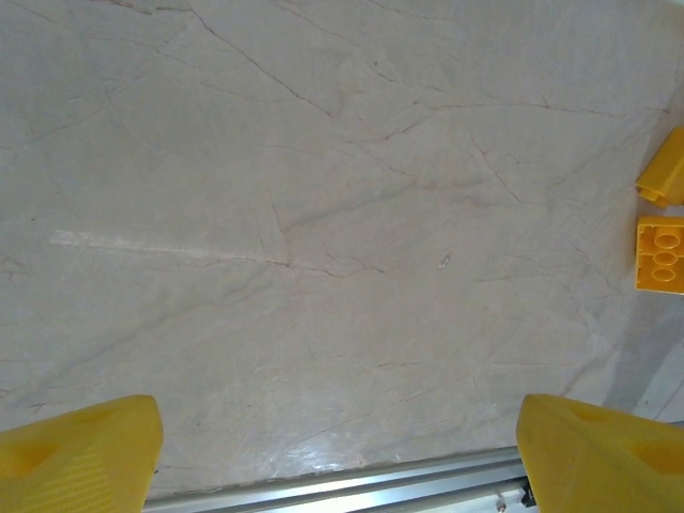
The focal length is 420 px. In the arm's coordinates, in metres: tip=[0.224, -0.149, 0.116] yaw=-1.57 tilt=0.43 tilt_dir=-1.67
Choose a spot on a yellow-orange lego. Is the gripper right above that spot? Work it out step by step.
Yellow-orange lego: at (658, 234)
Where the gripper would land: (235, 238)
Gap right in the image ~ 0.260 m
Gap up in the image ~ -0.039 m
Image right, in the arm's axes = (cos(yaw), sin(yaw)) = (cos(-1.57), sin(-1.57)) = (0.001, -1.000)
Image up, in the arm's axes = (-sin(yaw), cos(yaw)) = (1.000, 0.001)
Move = gap right * image right + gap up * image up = 0.260 * (0.001, -1.000) + (-0.039) * (1.000, 0.001) = (-0.039, -0.260) m
New position = tip + move = (0.224, -0.149) + (-0.039, -0.260) = (0.185, -0.409) m
Length of the move = sqrt((-0.039)**2 + (-0.260)**2) = 0.263 m
Lined up (within 0.02 m)? 0.263 >= 0.02, so no
